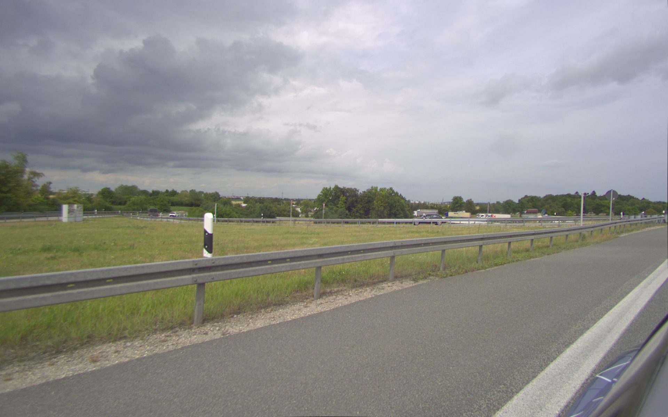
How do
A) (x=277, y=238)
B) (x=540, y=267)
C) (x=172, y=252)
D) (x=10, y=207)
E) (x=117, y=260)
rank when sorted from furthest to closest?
(x=10, y=207) > (x=277, y=238) > (x=172, y=252) > (x=117, y=260) > (x=540, y=267)

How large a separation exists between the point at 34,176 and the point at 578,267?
79.5 meters

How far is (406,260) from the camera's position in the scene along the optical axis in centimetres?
920

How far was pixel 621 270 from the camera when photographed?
8348 mm

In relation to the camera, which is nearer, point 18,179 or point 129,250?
point 129,250

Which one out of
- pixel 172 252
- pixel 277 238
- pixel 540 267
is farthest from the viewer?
pixel 277 238

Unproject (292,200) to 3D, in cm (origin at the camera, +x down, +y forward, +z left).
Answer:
(-46, 4052, 437)

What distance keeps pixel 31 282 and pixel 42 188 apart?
71474mm

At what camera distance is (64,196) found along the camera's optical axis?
75.9 metres

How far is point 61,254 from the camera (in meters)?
10.3

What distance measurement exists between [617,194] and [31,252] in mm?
33291

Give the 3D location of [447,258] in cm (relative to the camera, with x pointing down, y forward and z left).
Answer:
(145, 974, -332)

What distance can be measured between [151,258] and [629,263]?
13.4 m

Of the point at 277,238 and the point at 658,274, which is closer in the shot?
the point at 658,274

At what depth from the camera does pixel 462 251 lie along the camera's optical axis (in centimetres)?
1041

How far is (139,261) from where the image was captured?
31.5ft

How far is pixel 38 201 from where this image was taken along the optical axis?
5871 cm

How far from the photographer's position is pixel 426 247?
25.0ft

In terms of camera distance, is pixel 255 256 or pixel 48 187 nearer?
pixel 255 256

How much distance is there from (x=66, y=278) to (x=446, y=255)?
942cm

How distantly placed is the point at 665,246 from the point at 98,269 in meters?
19.6

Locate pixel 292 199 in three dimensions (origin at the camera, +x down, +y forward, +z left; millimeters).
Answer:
(-578, 40465, 4386)

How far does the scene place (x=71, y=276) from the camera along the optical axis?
7599mm
